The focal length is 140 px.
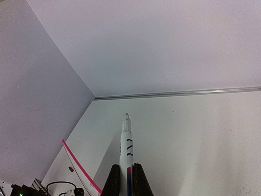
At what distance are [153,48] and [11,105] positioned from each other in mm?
799

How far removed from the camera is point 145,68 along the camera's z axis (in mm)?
694

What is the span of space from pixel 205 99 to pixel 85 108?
0.821 m

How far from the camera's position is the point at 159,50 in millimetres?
585

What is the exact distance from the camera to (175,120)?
0.575m

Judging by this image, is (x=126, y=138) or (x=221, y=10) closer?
(x=126, y=138)

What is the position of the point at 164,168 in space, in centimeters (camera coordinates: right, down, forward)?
(13.4, 25.0, 44.5)

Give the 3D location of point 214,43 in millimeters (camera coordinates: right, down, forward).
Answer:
(340, -215, 446)

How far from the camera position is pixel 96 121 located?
83.8 cm

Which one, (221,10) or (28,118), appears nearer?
(221,10)

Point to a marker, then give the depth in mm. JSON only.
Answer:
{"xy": [126, 143], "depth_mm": 112}

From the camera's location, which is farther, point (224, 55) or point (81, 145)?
point (81, 145)

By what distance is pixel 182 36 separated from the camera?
49.1cm

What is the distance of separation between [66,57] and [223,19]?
928 mm

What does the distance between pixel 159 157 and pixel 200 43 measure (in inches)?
18.63

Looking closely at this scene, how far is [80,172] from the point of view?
1.965ft

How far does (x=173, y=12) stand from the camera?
435mm

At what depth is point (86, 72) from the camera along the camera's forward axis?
0.915 meters
